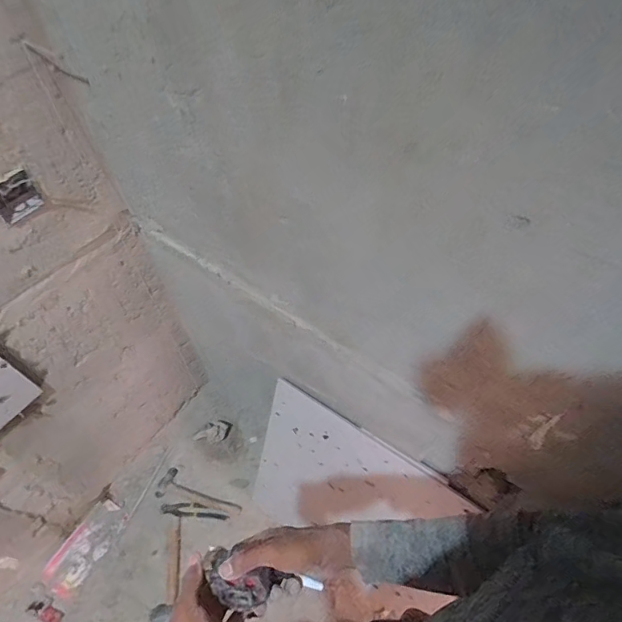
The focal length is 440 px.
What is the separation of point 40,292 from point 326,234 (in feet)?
2.04

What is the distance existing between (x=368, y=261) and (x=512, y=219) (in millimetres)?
207

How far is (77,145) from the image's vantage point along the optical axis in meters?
0.77

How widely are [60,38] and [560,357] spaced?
80.9 centimetres

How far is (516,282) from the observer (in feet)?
1.50

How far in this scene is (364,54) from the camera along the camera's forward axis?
0.37 m

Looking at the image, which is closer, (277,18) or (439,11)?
(439,11)

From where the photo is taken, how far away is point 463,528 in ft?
1.54

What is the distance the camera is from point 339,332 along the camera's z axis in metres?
0.75

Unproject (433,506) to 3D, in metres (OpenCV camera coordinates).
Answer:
(0.274, 0.435, 0.972)

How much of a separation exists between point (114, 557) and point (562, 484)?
51.99 inches

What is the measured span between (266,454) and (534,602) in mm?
1087

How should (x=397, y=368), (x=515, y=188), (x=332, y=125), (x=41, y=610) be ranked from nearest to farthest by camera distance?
(x=515, y=188) → (x=332, y=125) → (x=397, y=368) → (x=41, y=610)

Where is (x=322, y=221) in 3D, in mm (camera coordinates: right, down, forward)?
(16, -120, 581)

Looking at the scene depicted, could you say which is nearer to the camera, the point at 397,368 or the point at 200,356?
the point at 397,368

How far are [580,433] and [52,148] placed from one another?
91.3cm

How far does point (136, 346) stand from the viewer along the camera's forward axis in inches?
47.83

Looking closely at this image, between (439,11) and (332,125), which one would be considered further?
(332,125)

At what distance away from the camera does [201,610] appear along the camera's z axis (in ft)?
1.47

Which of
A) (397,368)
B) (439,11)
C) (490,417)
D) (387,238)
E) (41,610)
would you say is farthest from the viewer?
(41,610)

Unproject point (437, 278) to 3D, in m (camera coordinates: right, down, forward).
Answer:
(0.152, -0.039, 0.525)

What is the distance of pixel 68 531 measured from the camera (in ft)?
4.48

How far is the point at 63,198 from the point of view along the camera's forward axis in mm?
804
